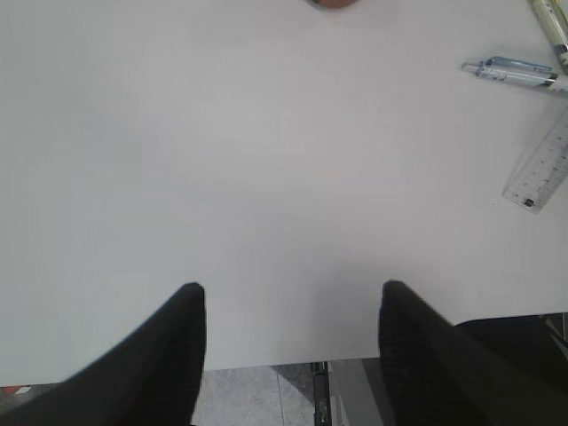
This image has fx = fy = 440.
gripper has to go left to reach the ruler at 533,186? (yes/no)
no
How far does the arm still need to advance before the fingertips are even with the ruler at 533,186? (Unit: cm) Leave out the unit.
21.4
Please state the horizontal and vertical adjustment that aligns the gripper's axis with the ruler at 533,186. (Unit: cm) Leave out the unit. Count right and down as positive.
[18.5, 3.9]
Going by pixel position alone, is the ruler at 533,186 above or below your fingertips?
above
